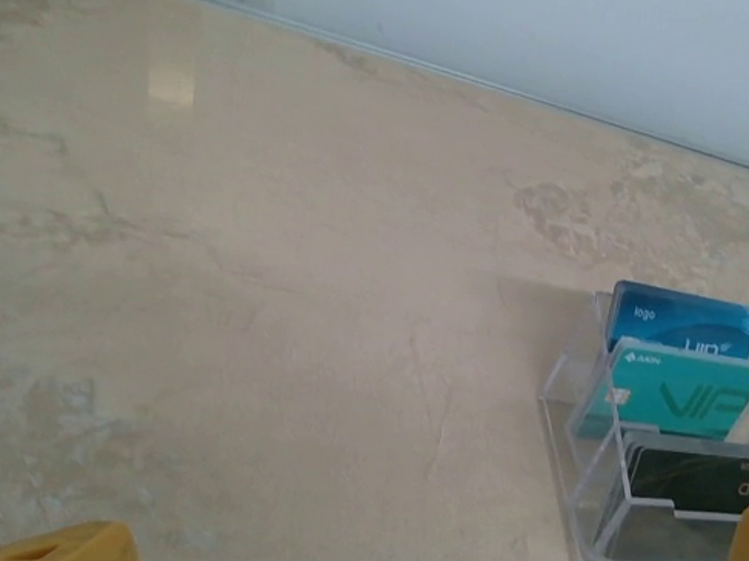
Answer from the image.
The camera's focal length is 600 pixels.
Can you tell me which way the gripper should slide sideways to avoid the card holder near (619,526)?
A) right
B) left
B) left
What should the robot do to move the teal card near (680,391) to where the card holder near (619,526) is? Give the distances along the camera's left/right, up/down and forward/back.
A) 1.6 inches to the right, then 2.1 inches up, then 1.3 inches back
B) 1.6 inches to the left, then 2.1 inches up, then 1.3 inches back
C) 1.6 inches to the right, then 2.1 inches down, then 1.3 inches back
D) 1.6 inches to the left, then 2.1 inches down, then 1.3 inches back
D) 1.6 inches to the left, then 2.1 inches down, then 1.3 inches back
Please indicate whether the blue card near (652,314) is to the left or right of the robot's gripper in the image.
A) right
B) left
A) right
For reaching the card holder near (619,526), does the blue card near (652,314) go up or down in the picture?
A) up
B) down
B) down
